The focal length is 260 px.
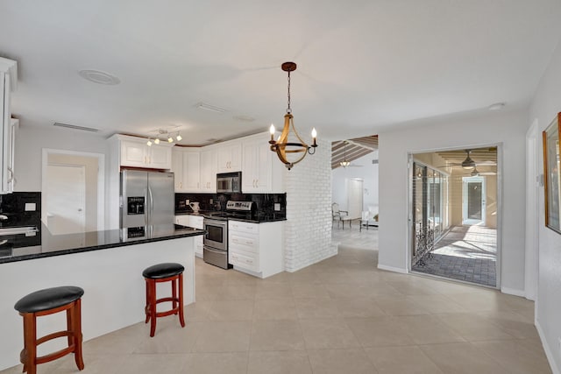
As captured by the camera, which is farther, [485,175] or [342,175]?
[342,175]

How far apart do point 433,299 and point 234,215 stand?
11.0ft

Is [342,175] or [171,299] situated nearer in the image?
[171,299]

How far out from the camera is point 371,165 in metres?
12.4

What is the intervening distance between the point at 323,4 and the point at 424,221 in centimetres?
435

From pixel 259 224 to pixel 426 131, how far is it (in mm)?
2981

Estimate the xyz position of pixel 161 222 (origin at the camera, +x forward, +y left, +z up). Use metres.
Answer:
(5.07, 2.28, -0.67)

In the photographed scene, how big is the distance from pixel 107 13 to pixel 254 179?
315cm

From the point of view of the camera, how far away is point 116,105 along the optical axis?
322cm

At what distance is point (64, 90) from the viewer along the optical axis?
2.76 meters

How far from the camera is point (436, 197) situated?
16.2ft

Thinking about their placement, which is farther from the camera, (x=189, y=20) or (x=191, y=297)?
(x=191, y=297)

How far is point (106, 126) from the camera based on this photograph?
420 cm

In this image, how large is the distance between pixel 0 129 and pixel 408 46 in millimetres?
3026

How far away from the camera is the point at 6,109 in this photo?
1.99 m

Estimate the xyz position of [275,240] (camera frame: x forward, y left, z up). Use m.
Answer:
(4.37, 0.08, -0.89)

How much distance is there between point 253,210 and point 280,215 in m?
0.65

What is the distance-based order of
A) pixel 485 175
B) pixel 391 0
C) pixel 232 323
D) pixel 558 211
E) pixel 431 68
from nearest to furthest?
pixel 391 0 < pixel 558 211 < pixel 431 68 < pixel 232 323 < pixel 485 175

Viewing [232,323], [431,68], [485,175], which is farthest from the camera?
[485,175]

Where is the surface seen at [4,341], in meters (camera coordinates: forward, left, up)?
(2.00, 2.09, -1.17)

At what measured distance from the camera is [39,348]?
2146 mm

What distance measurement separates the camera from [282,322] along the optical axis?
106 inches

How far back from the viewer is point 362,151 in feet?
39.8
